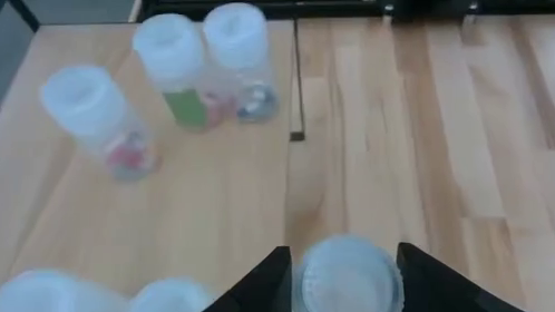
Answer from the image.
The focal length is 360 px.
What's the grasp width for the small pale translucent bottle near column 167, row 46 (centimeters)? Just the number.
3.1

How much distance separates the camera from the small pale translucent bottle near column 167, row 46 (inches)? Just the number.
7.4

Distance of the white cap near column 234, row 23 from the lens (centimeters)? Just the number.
19.9

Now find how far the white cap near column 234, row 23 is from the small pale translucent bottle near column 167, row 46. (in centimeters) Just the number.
3.9

